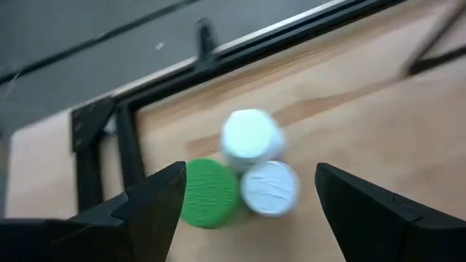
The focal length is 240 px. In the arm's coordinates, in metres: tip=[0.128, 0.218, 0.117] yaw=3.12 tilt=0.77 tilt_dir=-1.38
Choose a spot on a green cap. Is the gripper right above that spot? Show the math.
Green cap: at (217, 202)
Where the gripper would land: (267, 193)
Offset right in the picture ≈ -0.033 m
Offset up in the picture ≈ -0.007 m
Picture right, in the arm's axes = (cos(yaw), sin(yaw)) = (cos(3.12), sin(3.12)) = (-1.000, 0.022)
Picture up, in the arm's axes = (-sin(yaw), cos(yaw)) = (-0.022, -1.000)
Move = offset right * picture right + offset up * picture up = -0.033 * (-1.000, 0.022) + (-0.007) * (-0.022, -1.000) = (0.033, 0.006) m
Target = tip + move = (0.128, 0.218) + (0.033, 0.006) = (0.161, 0.224) m
Distance to move = sqrt(0.033^2 + 0.006^2) = 0.034 m
Lined up (within 0.02 m)? 0.034 >= 0.02, so no
